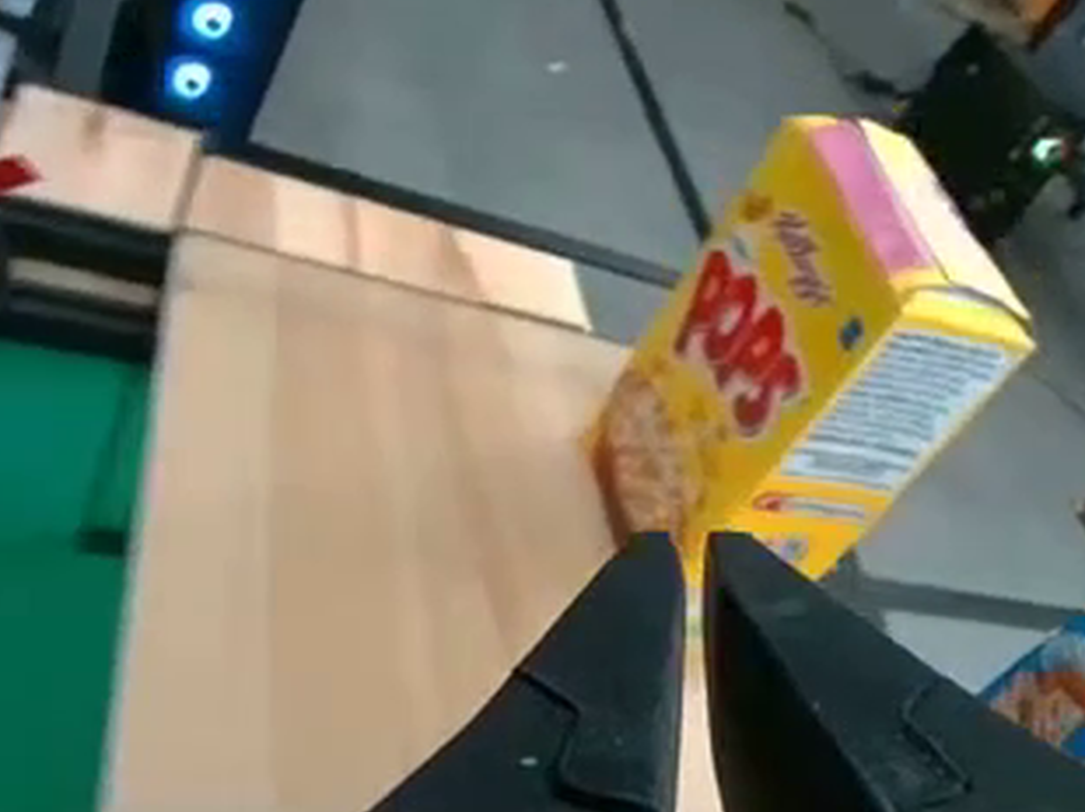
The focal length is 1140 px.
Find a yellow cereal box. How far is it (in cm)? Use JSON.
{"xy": [817, 351], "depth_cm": 25.6}
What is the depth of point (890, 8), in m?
4.681
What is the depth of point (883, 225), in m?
0.251
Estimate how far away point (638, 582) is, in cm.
9.2
